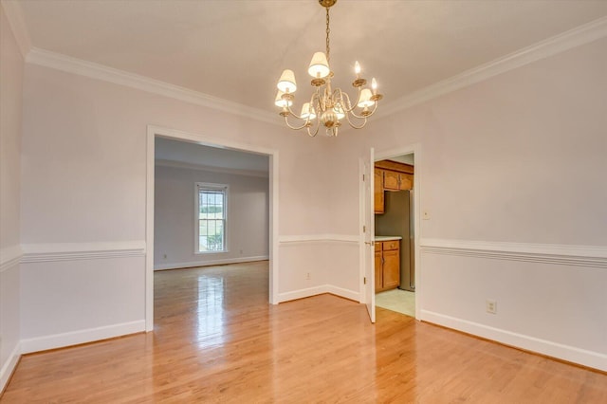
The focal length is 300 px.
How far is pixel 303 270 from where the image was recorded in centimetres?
445

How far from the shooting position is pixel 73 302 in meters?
2.72

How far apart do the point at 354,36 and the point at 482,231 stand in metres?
2.19

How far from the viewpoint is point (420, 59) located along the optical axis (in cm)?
276

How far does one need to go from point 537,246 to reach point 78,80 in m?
4.46

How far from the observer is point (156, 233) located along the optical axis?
7.04m

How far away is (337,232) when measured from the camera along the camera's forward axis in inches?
180

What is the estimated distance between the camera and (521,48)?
2592 millimetres

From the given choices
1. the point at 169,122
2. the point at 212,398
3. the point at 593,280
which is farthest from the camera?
the point at 169,122

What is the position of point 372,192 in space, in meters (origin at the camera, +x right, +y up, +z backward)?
(0.83, 0.11, -3.59)

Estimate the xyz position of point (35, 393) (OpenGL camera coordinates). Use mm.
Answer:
(-1823, -1300, -2012)

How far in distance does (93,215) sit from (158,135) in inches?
41.5

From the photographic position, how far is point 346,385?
210 centimetres

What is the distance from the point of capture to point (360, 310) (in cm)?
379

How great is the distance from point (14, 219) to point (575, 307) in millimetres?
4548

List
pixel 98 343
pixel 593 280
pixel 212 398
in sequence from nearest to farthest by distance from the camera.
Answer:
1. pixel 212 398
2. pixel 593 280
3. pixel 98 343

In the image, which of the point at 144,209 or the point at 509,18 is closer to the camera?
the point at 509,18

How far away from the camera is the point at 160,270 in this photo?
6.92 metres

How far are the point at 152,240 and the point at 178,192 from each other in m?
4.48

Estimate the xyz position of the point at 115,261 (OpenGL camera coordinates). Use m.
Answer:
(-1.88, -0.59, -2.95)

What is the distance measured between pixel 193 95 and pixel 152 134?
2.20 feet

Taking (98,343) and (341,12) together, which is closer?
(341,12)

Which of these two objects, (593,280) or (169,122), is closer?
(593,280)
